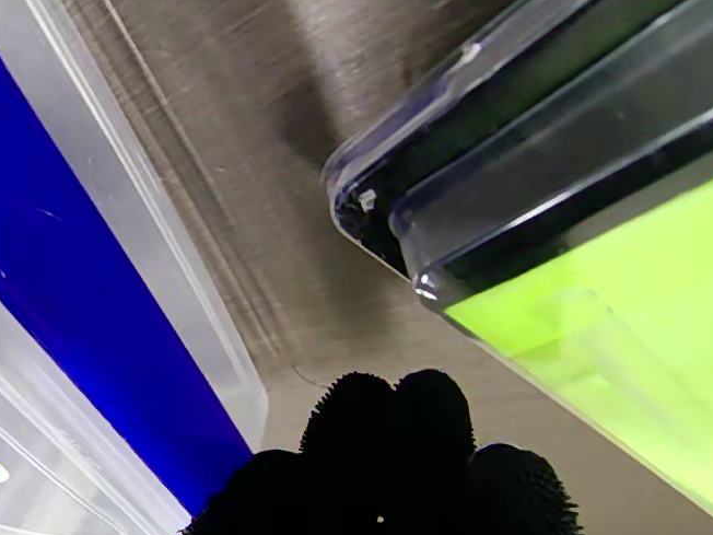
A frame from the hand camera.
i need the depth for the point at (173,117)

It's 15.1 centimetres away.

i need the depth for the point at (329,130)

It's 15.0 centimetres away.

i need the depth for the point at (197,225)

It's 17.9 centimetres away.

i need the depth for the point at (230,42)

It's 13.4 centimetres away.

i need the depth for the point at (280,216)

It's 17.3 centimetres away.

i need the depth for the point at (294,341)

It's 22.1 centimetres away.

